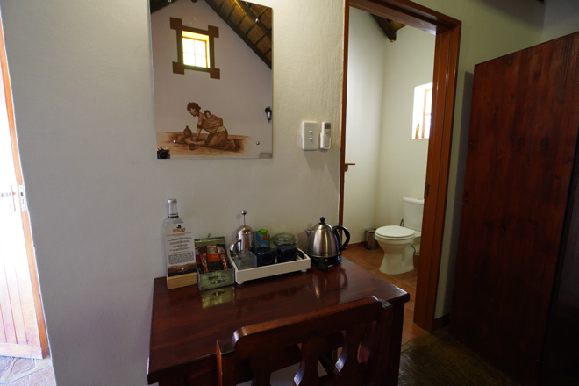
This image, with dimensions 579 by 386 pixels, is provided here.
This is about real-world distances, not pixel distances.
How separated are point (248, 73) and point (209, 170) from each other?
444 mm

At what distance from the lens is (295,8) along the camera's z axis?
1.12m

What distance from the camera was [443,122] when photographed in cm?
168

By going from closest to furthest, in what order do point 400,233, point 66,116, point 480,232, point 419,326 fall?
point 66,116 → point 480,232 → point 419,326 → point 400,233

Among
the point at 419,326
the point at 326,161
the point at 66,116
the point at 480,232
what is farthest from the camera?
the point at 419,326

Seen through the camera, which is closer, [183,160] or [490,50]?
[183,160]

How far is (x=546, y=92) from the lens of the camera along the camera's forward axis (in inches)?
50.8

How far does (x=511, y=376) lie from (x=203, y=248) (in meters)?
1.92

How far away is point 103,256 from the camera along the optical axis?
37.5 inches

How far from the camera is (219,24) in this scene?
1.01 metres

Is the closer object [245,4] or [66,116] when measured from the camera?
[66,116]

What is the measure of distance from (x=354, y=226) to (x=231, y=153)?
8.81ft

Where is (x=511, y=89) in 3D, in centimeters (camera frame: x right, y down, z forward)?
(124, -58, 142)

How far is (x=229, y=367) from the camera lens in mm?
479

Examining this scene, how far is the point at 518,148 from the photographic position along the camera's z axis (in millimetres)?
1409

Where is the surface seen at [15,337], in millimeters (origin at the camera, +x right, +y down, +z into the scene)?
(-1722, 907, 1593)

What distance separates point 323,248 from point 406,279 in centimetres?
194

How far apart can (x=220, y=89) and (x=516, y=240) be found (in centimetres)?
176

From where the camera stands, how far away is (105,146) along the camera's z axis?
91 centimetres

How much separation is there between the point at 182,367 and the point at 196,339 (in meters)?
0.08

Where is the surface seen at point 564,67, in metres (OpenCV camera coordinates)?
(1.33, -0.60, 1.22)

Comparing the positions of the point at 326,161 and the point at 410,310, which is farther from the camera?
the point at 410,310

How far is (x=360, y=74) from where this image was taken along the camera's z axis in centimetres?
317
